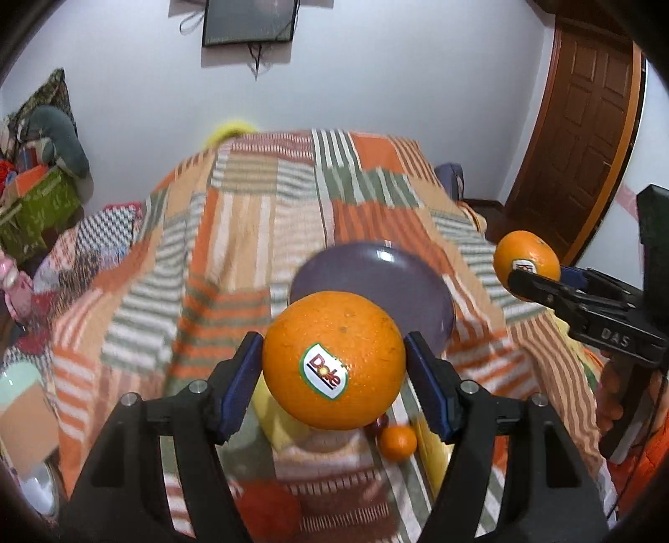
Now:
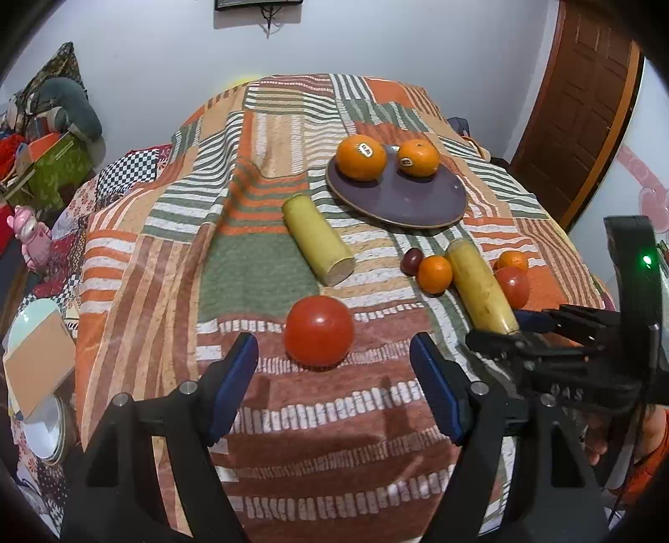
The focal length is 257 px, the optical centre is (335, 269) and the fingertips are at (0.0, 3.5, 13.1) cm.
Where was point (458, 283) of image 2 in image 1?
[422, 454]
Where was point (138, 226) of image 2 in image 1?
[95, 351]
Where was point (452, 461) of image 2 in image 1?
out of view
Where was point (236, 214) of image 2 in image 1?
[189, 350]
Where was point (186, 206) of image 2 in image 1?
[141, 330]
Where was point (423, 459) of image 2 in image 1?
out of view
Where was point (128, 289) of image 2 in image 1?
[94, 423]
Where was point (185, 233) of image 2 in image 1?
[140, 367]
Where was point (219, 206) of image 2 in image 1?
[168, 352]
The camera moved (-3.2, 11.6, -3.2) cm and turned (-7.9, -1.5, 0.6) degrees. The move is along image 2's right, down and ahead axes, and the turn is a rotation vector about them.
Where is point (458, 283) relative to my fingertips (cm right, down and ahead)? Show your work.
In image 1: (422, 454)
Lens distortion: too large to triangulate
Estimated depth ≈ 20.8 cm
Right of the camera ≈ 10.8 cm
Down from the camera ≈ 1.2 cm
From the fingertips = (right, down, depth) - fingertips = (10.8, 1.2, 20.8) - (0.0, 3.5, 13.1) = (10.8, -2.3, 7.7) cm
Between the fingers? no
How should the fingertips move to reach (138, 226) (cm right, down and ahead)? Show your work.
In image 1: (95, 351)
Lens distortion: too large to triangulate
Estimated depth ≈ 22.3 cm
Right of the camera ≈ -22.1 cm
Down from the camera ≈ -4.9 cm
From the fingertips = (right, down, depth) - fingertips = (-22.1, -4.9, 22.3) - (0.0, 3.5, 13.1) = (-22.1, -8.4, 9.2) cm
Between the fingers? no
